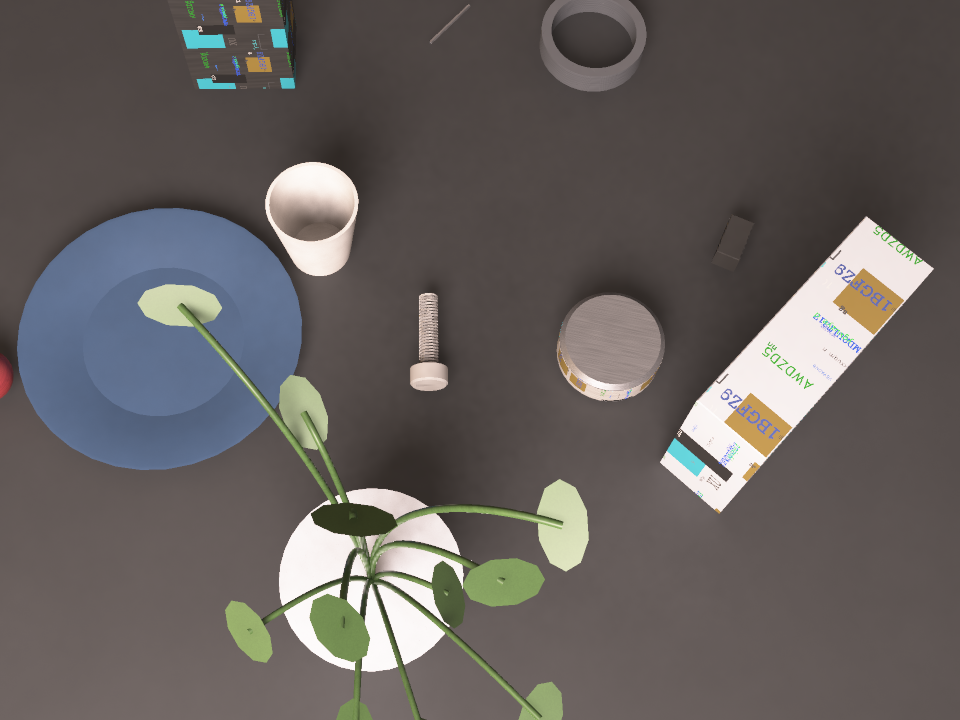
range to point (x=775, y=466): 104.4 cm
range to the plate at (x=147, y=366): 105.1 cm
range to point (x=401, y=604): 88.2 cm
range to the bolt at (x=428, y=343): 104.7 cm
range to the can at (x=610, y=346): 103.8 cm
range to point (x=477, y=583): 66.1 cm
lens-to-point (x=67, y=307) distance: 106.0 cm
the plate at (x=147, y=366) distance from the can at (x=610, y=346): 37.4 cm
